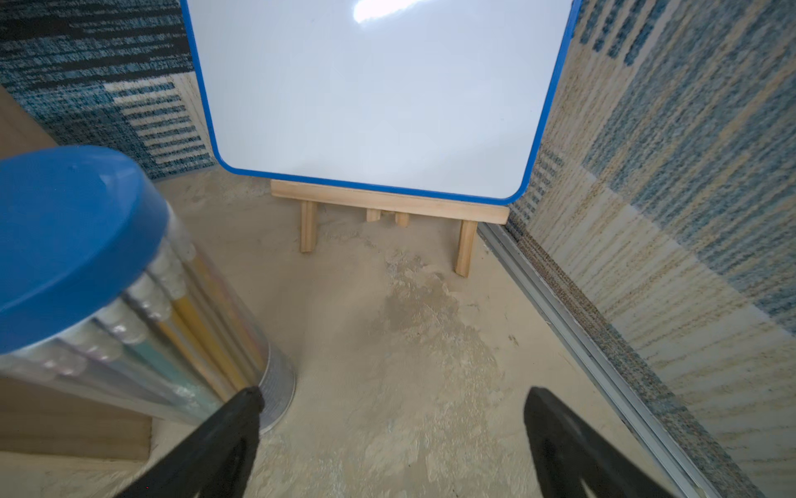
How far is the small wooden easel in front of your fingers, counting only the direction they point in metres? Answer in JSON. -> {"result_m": 0.190}
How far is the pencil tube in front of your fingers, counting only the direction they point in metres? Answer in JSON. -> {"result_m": 0.008}
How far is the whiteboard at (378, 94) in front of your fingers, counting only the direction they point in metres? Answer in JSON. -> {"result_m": 0.199}
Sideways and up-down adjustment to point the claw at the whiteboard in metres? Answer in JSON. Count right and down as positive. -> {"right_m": -0.015, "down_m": -0.089}
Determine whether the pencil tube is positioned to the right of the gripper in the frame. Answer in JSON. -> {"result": false}
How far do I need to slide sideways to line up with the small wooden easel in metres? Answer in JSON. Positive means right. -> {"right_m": -0.007}
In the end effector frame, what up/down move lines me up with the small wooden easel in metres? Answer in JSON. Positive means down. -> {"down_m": -0.005}
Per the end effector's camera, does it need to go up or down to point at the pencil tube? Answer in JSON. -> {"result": "up"}
